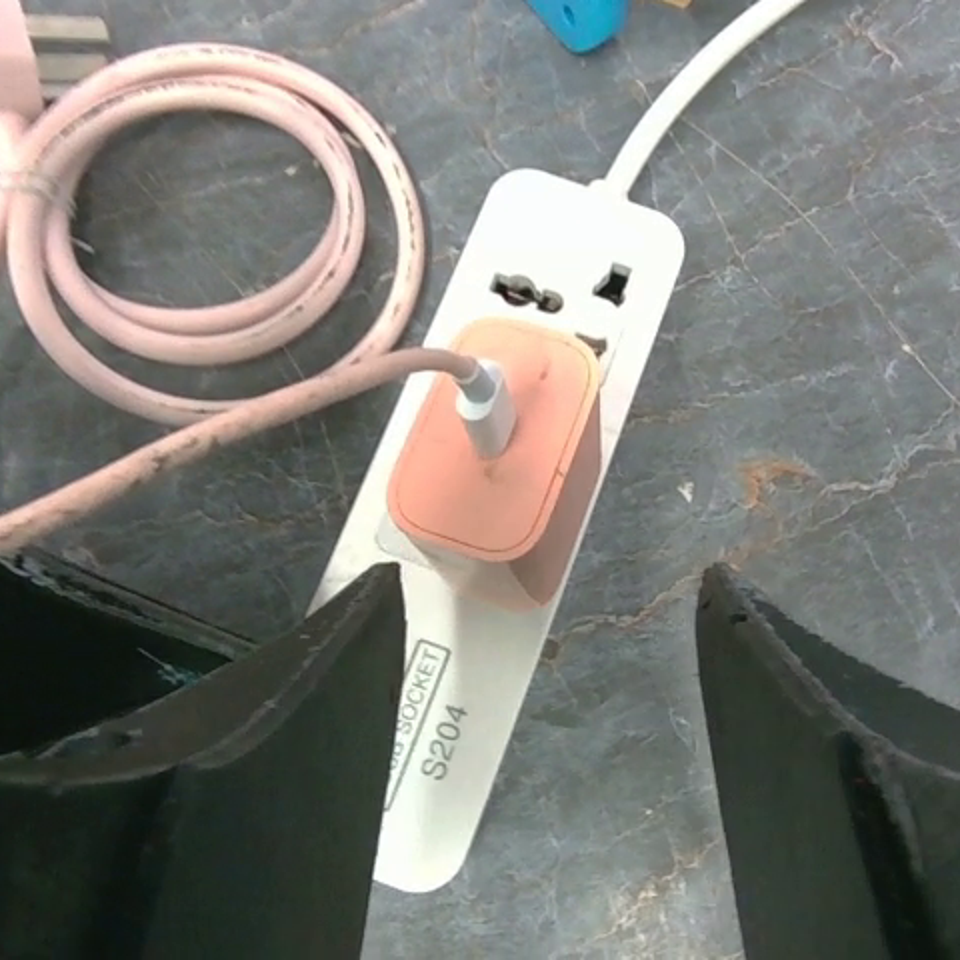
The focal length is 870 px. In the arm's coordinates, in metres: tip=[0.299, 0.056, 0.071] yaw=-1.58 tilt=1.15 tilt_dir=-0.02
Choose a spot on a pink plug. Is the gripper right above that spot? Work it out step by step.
Pink plug: pixel (497, 469)
Spot straight below the gripper: (547, 602)
Offset right in the image ≈ -0.009 m
Offset up in the image ≈ 0.017 m
Image right, in the arm's axes = (cos(yaw), sin(yaw)) = (cos(-1.58), sin(-1.58)) = (-0.009, -1.000)
Image up, in the arm's axes = (-sin(yaw), cos(yaw)) = (1.000, -0.009)
Move = offset right × image right + offset up × image up = -0.009 × (-0.009, -1.000) + 0.017 × (1.000, -0.009) = (0.017, 0.009) m
Goal = tip + move = (0.299, 0.056) + (0.017, 0.009) = (0.316, 0.065) m
Distance to move = √(0.017² + 0.009²) = 0.019 m
Lined up (within 0.02 m)? 0.019 < 0.02, so yes
